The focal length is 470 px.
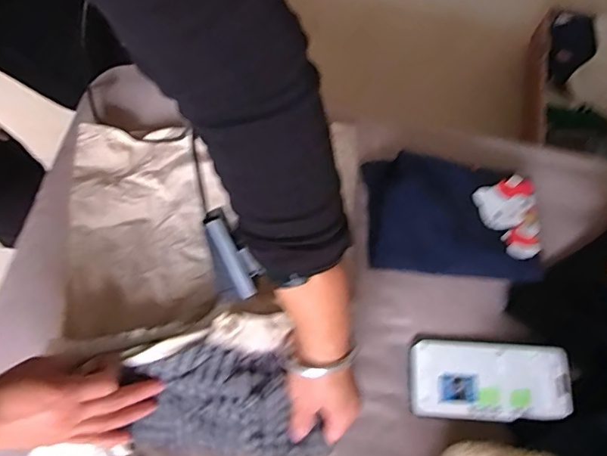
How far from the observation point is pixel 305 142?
28.7cm

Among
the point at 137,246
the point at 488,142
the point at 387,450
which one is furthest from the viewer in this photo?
the point at 488,142

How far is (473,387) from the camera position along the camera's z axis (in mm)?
488

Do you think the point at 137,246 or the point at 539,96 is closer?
the point at 137,246

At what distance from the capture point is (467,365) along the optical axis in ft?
1.625

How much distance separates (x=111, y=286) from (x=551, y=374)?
1.546 feet

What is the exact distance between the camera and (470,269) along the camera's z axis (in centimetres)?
51.0

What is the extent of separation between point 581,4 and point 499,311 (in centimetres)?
130.6

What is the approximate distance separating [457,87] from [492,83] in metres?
0.105

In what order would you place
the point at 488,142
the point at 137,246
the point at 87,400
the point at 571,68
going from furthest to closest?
the point at 571,68 → the point at 488,142 → the point at 137,246 → the point at 87,400

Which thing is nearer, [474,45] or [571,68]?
[571,68]

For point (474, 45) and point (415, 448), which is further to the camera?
point (474, 45)

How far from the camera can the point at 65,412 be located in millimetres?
400

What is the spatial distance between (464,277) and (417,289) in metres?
0.053

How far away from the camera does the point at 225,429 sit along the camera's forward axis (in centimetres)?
43.3

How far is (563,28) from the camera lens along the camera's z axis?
1.158 m

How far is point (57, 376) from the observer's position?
0.407m

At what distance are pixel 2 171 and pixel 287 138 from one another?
0.552m

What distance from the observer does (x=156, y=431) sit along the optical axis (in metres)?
0.455

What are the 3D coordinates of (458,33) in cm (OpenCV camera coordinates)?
(49.0, -61.5, 149.3)

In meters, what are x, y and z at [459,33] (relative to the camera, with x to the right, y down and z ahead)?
(0.494, -0.614, 1.490)

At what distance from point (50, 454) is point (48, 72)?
50.5 centimetres

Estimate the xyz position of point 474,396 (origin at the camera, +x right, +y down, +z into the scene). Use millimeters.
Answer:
(176, 174, 485)
